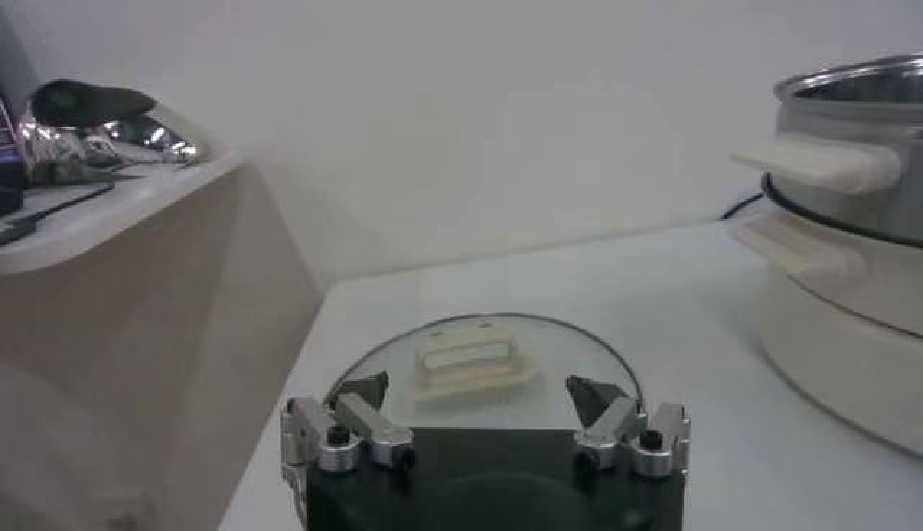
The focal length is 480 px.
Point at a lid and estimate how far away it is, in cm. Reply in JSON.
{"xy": [479, 371], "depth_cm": 40.3}
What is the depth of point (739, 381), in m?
0.39
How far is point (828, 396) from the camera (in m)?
0.34
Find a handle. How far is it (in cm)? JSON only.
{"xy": [812, 259], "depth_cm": 29.6}
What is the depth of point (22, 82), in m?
0.59
